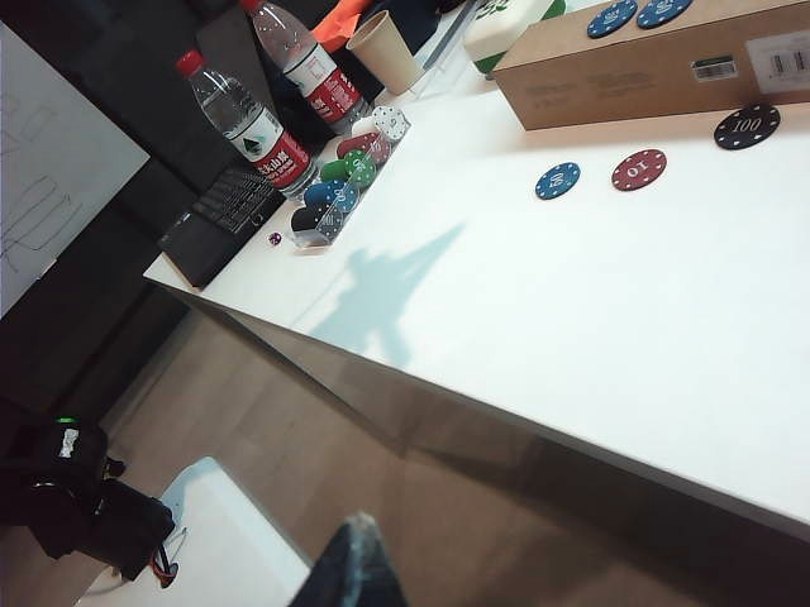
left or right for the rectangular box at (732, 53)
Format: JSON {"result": "right"}
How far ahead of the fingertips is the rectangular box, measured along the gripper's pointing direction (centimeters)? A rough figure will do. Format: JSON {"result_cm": 33}
